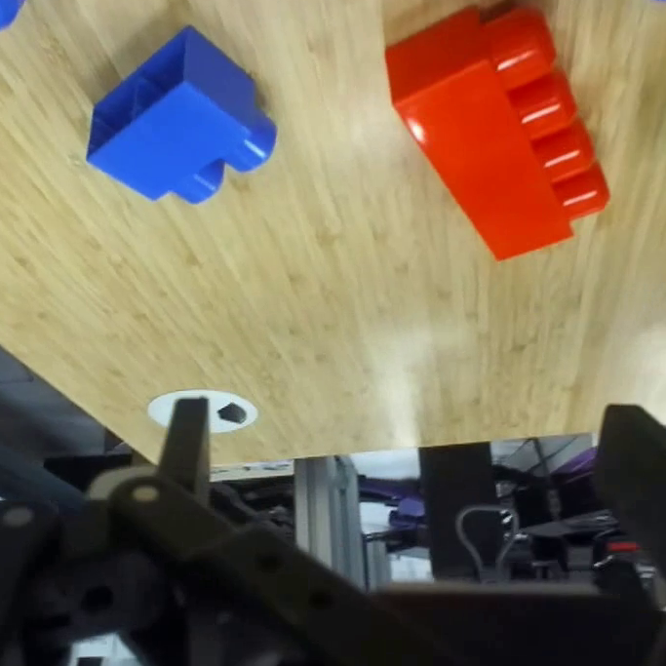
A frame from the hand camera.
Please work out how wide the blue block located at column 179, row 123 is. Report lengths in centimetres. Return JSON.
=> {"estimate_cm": 6.9}
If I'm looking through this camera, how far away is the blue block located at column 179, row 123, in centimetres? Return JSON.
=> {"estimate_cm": 28.0}
